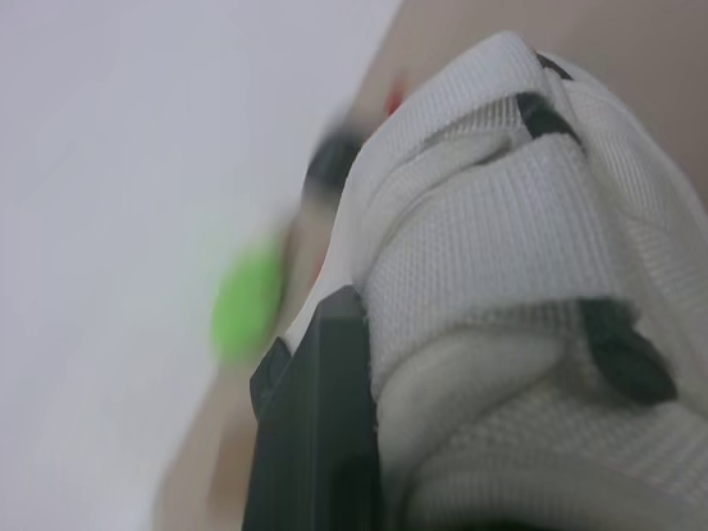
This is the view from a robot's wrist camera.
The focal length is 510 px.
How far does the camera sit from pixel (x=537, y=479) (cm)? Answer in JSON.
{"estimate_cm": 6.4}

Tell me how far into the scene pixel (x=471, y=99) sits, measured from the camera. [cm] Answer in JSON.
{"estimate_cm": 8.2}

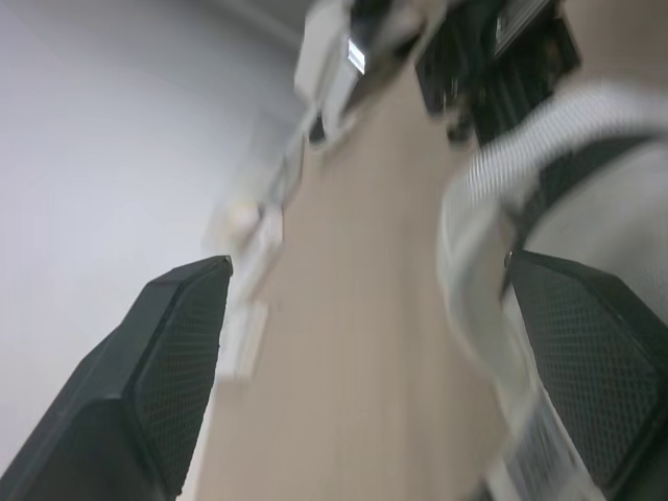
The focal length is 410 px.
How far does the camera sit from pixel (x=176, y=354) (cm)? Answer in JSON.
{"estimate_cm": 6.9}

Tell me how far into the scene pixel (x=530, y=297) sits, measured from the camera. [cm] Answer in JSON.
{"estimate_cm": 9.2}

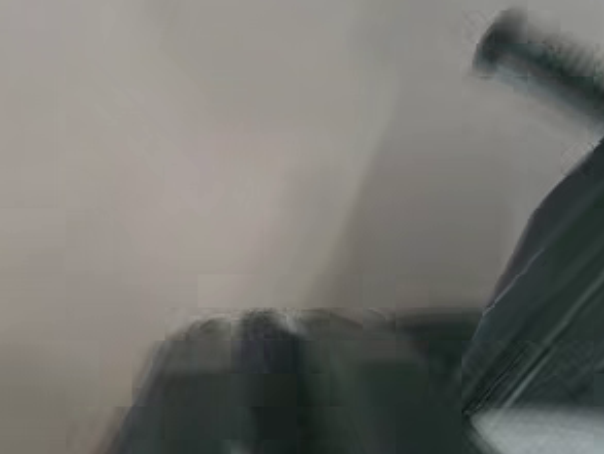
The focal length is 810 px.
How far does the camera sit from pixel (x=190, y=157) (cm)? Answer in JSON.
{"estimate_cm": 17.7}

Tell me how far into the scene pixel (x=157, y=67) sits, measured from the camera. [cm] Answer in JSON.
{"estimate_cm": 19.5}

